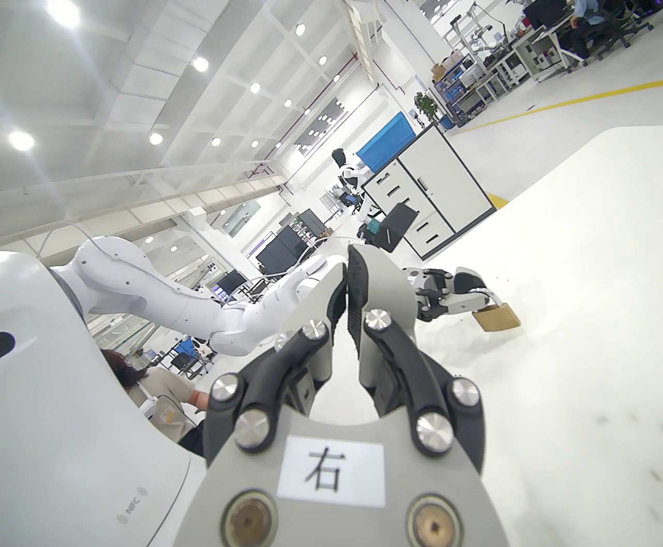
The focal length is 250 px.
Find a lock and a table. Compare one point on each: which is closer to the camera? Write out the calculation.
Lock: at (498, 316), depth ~ 30.2 cm
Table: at (569, 233), depth ~ 33.7 cm
Compare the depths: 30.2 < 33.7
Answer: lock
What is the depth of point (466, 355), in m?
0.321
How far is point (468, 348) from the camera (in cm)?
32.8
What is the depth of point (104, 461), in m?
0.241
